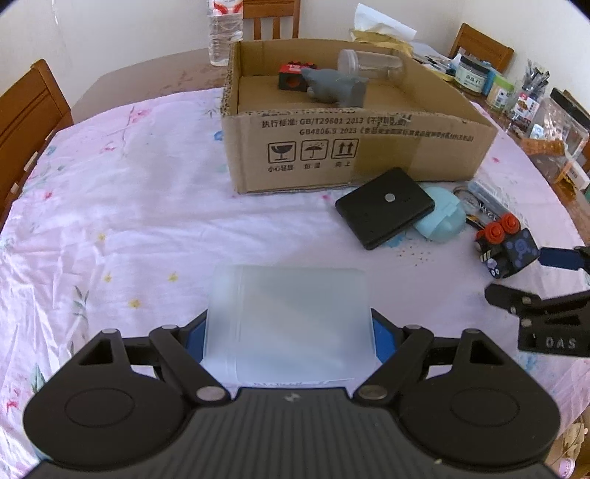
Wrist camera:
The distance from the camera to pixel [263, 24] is 0.89 m.
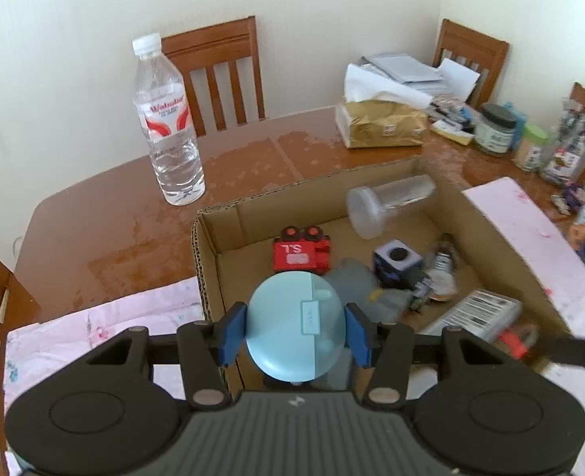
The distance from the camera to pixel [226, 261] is 0.29 m.
